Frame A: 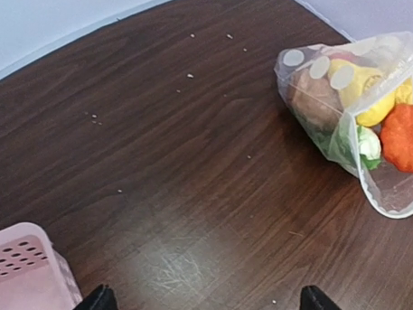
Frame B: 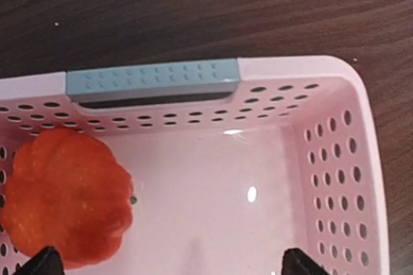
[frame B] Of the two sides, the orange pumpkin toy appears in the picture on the left.
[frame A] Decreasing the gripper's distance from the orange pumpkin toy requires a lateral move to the right.
